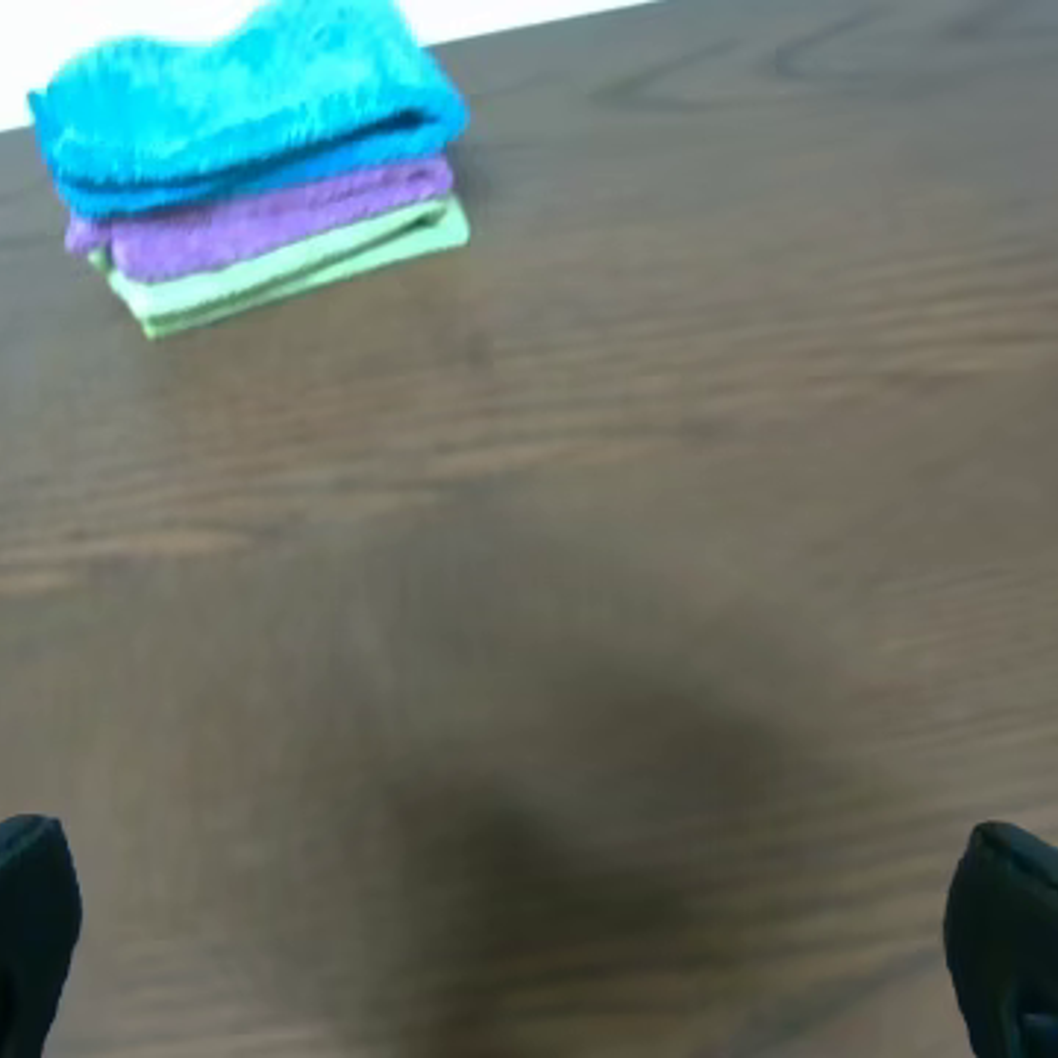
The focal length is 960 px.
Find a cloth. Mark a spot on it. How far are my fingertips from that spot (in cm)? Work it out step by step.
Where the fingertips would meet: at (492, 868), depth ≈ 9.5 cm
Cloth: at (263, 113), depth ≈ 36.4 cm
Forward = object depth - fingertip depth = 36.4 - 9.5 = 26.9 cm
Right of the fingertips ≈ -9.1 cm
Down from the fingertips ≈ -19.4 cm
Straight-line distance = sqrt(forward^2 + right^2 + down^2) = sqrt(26.9^2 + (-9.1)^2 + (-19.4)^2) = 34.4 cm
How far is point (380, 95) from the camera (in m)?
0.371
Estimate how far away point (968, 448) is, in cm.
33.5
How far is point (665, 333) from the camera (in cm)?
38.6
